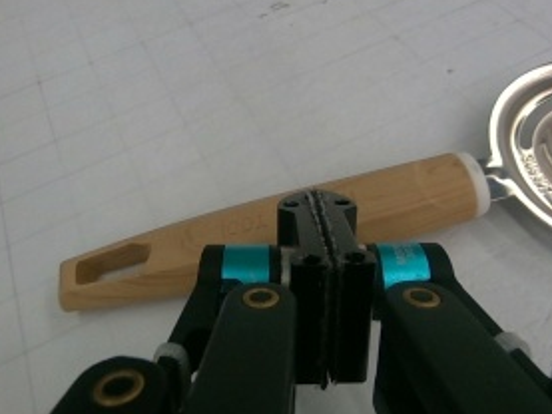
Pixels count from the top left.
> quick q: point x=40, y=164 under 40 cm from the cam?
Yes.
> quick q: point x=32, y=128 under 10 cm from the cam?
No.
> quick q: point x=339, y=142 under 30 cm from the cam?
Yes.
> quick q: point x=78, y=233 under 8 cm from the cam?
No.
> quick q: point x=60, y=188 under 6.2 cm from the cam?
No.
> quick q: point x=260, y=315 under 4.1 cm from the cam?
No.
